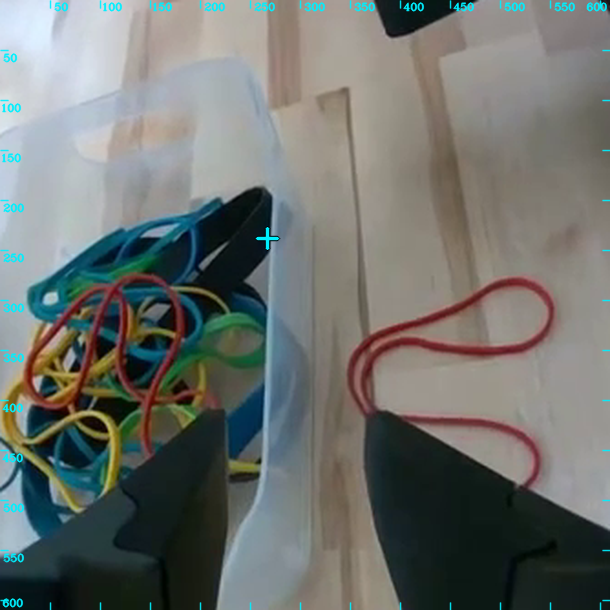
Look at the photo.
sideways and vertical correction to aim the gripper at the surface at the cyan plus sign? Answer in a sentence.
Shift 1mm left and 9mm up.
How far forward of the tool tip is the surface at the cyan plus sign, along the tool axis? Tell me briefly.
Close to 144mm.
